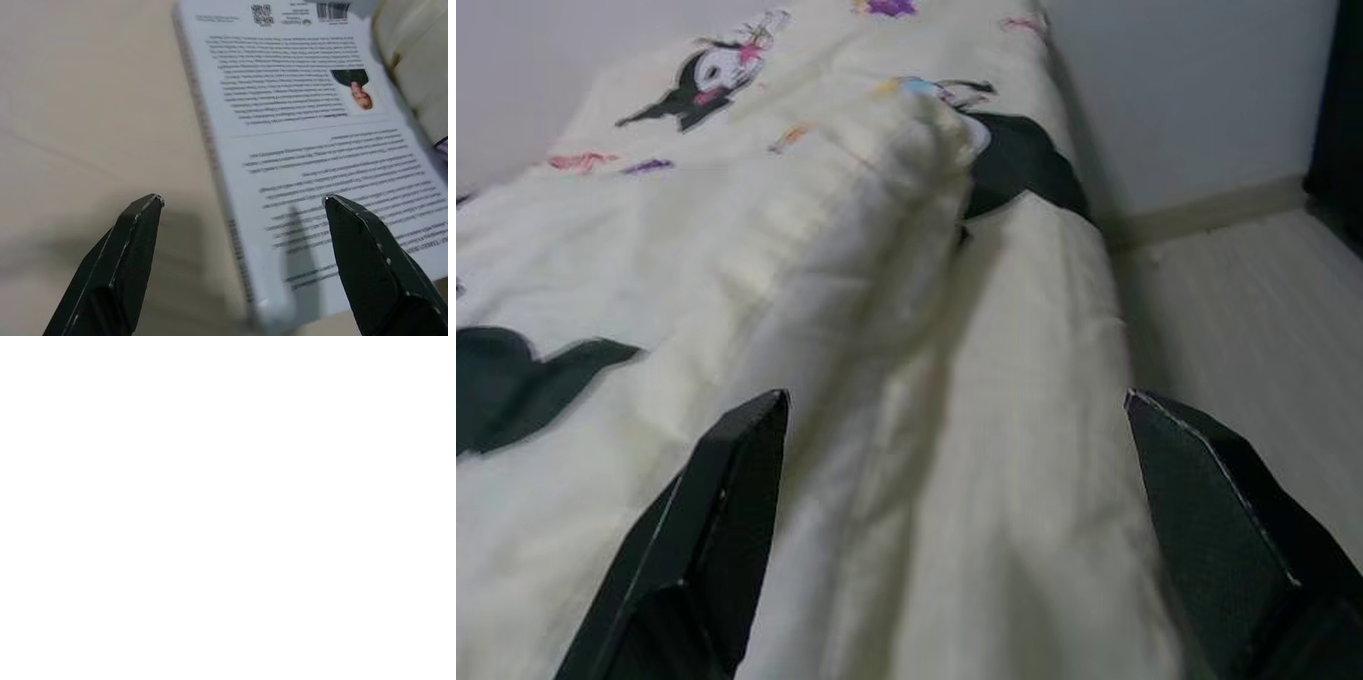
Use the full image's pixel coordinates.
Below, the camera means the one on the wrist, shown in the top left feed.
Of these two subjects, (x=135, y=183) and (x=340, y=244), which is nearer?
(x=340, y=244)

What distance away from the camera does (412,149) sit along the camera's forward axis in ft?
0.560

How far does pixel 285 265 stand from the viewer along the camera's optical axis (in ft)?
0.415

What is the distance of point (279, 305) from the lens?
12.0cm

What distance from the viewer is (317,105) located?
16.9 centimetres

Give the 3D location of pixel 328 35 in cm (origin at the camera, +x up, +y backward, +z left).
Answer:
(9.2, -19.9, -7.2)

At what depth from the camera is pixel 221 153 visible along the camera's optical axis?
0.143 m

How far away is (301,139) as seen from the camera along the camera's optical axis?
155 millimetres

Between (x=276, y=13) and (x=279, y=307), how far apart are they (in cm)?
18.2

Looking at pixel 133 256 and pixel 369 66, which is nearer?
pixel 133 256

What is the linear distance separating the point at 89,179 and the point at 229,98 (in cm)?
8.2

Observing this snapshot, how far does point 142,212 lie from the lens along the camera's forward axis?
0.087 metres

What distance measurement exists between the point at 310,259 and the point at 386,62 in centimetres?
15.4

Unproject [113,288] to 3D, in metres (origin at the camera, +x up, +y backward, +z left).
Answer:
(-0.028, -0.065, 0.026)

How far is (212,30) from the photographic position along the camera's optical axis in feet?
0.576

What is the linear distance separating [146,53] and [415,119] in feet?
0.564

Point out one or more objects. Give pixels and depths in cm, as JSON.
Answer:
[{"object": "booklet", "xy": [308, 133], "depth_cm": 15.8}]

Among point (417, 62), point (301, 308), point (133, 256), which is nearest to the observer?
point (133, 256)
